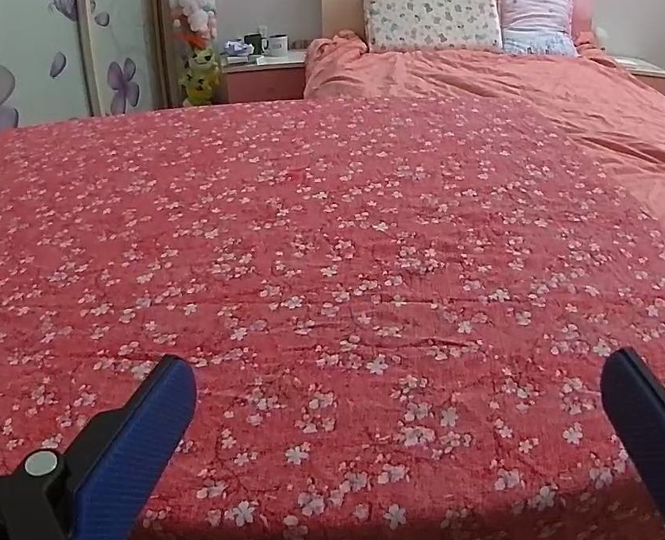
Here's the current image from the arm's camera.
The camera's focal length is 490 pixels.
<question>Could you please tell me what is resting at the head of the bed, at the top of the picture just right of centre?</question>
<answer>A pillow with a small print</answer>
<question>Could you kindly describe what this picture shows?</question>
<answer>A gripper's two dark blue fingers are over a red cloth with white flowers, with a pink-covered bed, pillows and a bedside table in the background of a bedroom.</answer>
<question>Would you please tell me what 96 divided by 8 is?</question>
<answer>12</answer>
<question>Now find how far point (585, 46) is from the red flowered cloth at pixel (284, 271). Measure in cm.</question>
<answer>approximately 254.6 cm</answer>
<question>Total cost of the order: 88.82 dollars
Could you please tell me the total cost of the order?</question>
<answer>88.82 dollars</answer>
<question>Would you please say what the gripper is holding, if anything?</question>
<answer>It isn't holding anything</answer>
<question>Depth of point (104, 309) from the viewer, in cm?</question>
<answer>approximately 29.9 cm</answer>
